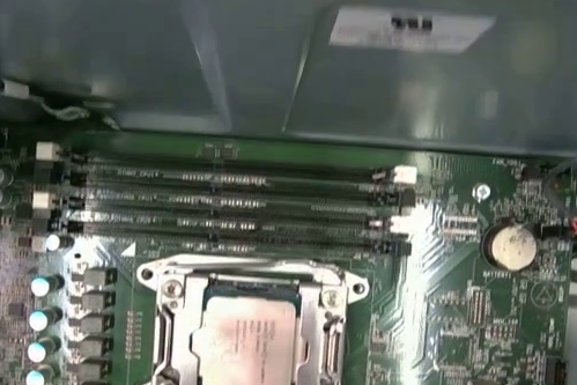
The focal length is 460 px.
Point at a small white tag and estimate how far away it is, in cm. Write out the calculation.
Position in the image: (361, 27)
Edge pixels: (334, 24), (478, 36)
Size in the image = sqrt((478 - 334)**2 + (36 - 24)**2) = 144 px
Actual size ~ 3.0 cm
Distance = focal length * actual size / size in the image = 460 * 3.0 / 144 = 9.6 cm
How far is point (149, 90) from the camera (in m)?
0.153
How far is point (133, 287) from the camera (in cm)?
20.7
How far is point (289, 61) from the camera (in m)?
0.118
